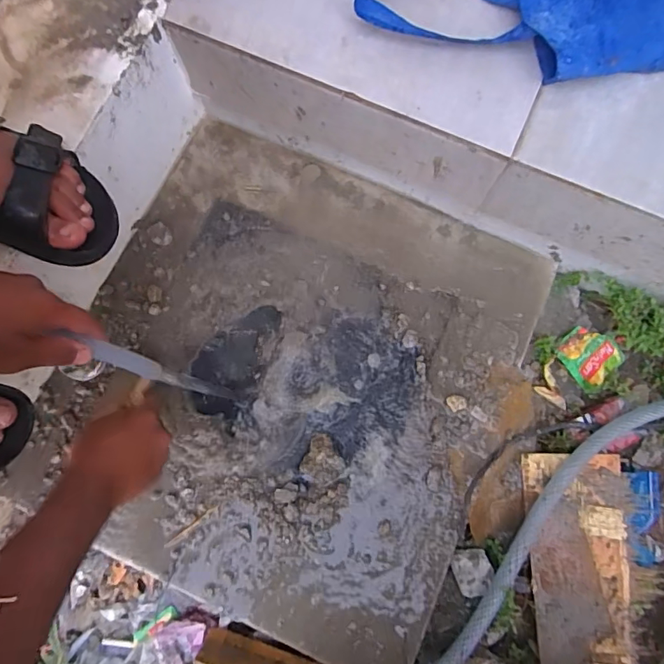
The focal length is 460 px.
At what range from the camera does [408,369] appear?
56.2 centimetres

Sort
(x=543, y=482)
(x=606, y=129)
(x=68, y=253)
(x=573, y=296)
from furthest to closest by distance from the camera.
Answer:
(x=573, y=296) > (x=543, y=482) > (x=606, y=129) > (x=68, y=253)

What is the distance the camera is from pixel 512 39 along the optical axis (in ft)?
1.526

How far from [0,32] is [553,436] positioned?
2.527 feet

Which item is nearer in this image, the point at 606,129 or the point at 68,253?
the point at 68,253

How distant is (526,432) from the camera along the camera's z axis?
582mm

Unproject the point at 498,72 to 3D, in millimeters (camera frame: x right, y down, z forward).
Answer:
(169, -264, 470)

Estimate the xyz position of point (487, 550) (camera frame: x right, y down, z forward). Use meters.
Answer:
(0.191, 0.269, 0.568)

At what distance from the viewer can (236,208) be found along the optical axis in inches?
24.01

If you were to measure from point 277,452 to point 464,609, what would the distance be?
309 millimetres

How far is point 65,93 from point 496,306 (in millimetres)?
530

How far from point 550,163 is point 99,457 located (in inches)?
19.84

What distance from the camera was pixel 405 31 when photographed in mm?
453

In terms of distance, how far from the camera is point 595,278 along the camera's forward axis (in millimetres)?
591

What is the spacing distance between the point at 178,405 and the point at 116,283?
0.573ft

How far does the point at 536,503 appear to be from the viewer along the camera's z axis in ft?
1.784

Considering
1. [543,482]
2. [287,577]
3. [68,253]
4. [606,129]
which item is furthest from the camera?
[543,482]

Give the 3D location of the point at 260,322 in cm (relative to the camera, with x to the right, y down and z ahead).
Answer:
(-8.8, -1.1, 57.5)

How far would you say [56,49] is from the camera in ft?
1.543

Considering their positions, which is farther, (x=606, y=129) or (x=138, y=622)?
(x=138, y=622)

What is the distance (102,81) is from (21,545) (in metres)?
0.426

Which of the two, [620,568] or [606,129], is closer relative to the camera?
[606,129]

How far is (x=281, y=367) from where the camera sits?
56.1cm
